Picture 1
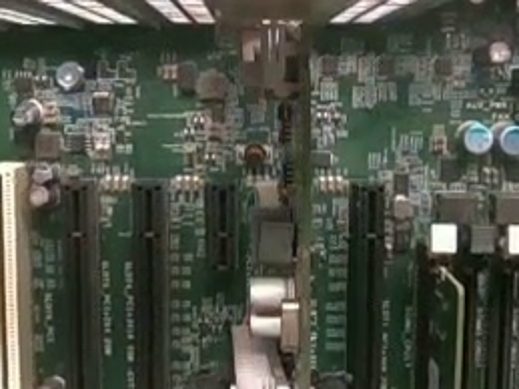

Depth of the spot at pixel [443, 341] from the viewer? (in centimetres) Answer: About 22.7 cm from the camera.
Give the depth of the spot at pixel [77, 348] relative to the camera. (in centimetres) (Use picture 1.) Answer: 22.6 cm or so.
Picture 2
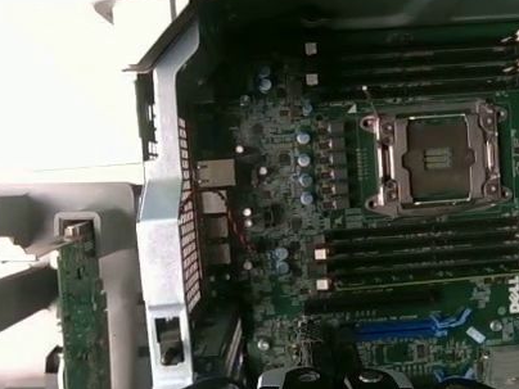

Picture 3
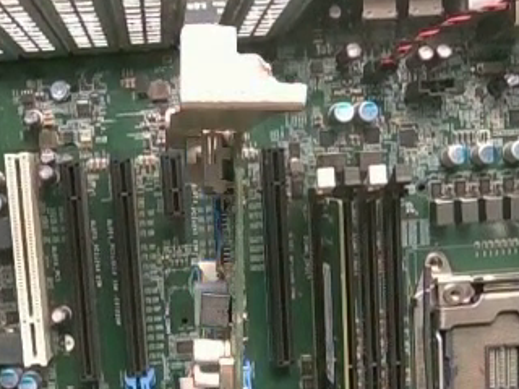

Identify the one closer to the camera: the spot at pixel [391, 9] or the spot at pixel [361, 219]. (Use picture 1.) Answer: The spot at pixel [391, 9] sits closer.
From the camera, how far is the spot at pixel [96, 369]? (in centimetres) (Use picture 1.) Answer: The camera is 23.1 cm from the spot at pixel [96, 369].
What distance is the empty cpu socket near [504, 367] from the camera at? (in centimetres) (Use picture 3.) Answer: I'd estimate 28.3 cm.
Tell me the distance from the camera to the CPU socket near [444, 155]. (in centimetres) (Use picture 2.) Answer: 33.8 cm from the camera.
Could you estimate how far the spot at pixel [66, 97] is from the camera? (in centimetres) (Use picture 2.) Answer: The depth is 37.7 cm.
